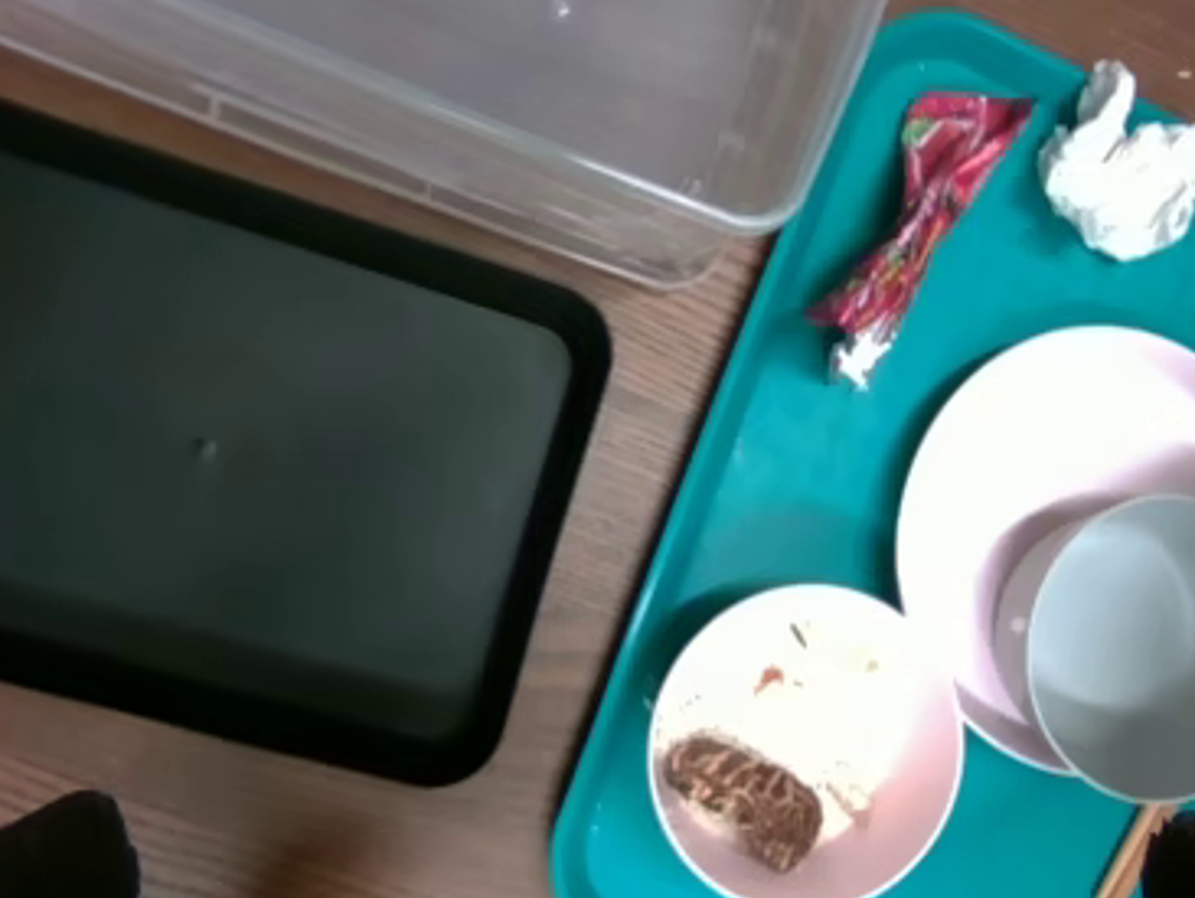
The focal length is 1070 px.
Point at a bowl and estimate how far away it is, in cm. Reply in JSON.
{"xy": [860, 726], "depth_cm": 42.0}
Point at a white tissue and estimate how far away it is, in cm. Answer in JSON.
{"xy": [1121, 177], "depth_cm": 43.1}
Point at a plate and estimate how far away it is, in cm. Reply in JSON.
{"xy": [1101, 416], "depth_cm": 45.4}
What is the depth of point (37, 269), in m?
0.384
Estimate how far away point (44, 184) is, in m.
0.384
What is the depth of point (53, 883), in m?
0.083
